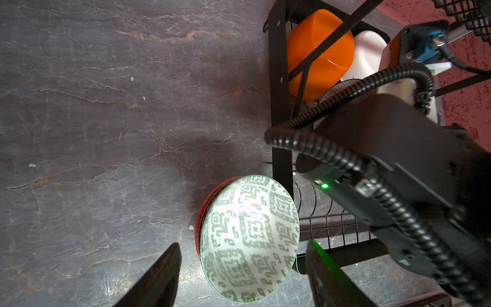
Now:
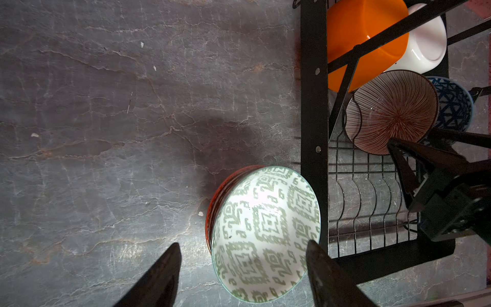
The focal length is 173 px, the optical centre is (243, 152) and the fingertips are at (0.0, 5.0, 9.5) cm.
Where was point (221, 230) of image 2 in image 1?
[209, 238]
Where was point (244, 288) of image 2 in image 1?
[233, 290]
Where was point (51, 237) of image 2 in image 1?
[45, 262]
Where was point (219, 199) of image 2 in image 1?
[206, 209]
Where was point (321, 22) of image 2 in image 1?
[282, 41]
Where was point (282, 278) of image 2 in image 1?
[269, 278]
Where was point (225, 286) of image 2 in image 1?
[215, 289]
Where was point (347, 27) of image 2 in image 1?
[303, 44]
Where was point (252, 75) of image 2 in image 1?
[232, 98]
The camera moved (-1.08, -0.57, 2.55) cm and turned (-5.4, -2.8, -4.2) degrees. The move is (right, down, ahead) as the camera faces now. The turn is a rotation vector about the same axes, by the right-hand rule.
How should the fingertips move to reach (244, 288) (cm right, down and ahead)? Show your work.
In image 1: (233, 290)
Lens distortion: small
Corrected for the turn = (233, 290) rotated by (5.4, 2.8, 4.2) degrees = (233, 264)
Parallax in y = 264 - 288 = -24 px
Pixels from centre = 264 - 152 = 112 px
Depth = (focal length * move down - pixels from centre * move ahead) / parallax = (173 * (-0.57) - 112 * 2.55) / (-24) = (-98.61 - 285.6) / (-24) = -384.21 / (-24) = 16.0 cm
Right of the camera ~ 0.0 cm
Down from the camera ~ 11.9 cm
From the fingertips = (right, down, depth) - fingertips = (0.0, 11.9, 16.0) - (0.0, 5.0, 9.5) = (0.0, 6.9, 6.5) cm
Would the fingertips close on that exact spot? no
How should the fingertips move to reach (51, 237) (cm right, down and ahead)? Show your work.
In image 1: (45, 262)
Lens distortion: small
Corrected for the turn = (45, 262) rotated by (5.4, 2.8, 4.2) degrees = (66, 223)
Parallax in x = 66 - 51 = 15 px
Pixels from centre = 66 - 243 = -177 px
Depth = (focal length * move right - pixels from centre * move ahead) / parallax = (173 * (-1.08) - (-177) * 2.55) / 15 = (-186.84 - (-451.35)) / 15 = 264.51 / 15 = 17.6 cm
Right of the camera ~ -19.7 cm
Down from the camera ~ 8.1 cm
From the fingertips = (right, down, depth) - fingertips = (-19.7, 8.1, 17.6) - (0.0, 5.0, 9.5) = (-19.7, 3.1, 8.1) cm
Would the fingertips close on that exact spot? no
